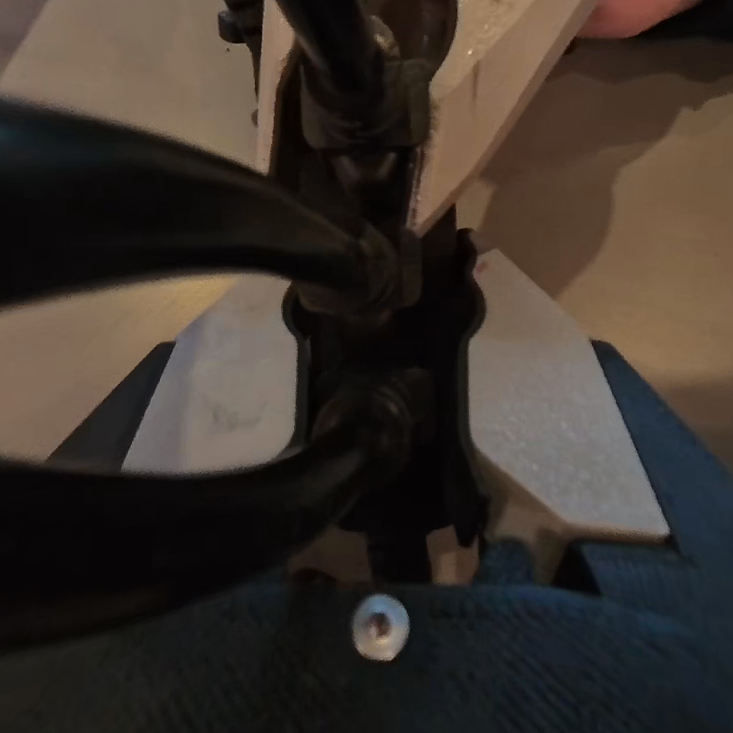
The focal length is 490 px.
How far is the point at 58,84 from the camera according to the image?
166 millimetres

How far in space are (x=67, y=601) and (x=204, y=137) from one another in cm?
16.6

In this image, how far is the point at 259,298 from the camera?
10.5cm

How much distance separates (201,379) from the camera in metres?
0.087

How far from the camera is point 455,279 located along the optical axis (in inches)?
4.69

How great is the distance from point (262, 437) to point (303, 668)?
33 mm

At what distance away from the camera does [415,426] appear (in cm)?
10.8

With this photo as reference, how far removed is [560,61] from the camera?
18.7 cm

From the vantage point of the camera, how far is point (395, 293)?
89mm

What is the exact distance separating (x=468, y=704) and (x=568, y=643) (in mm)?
12

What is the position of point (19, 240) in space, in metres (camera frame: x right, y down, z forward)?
(-0.020, -0.008, 0.029)

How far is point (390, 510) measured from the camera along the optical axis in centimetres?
12.4

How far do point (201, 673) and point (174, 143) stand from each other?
49 millimetres

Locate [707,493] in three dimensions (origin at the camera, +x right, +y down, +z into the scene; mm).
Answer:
(47, 16, 69)

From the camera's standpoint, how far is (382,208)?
8.7 centimetres

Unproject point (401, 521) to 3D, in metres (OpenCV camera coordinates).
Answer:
(0.009, 0.035, 0.125)
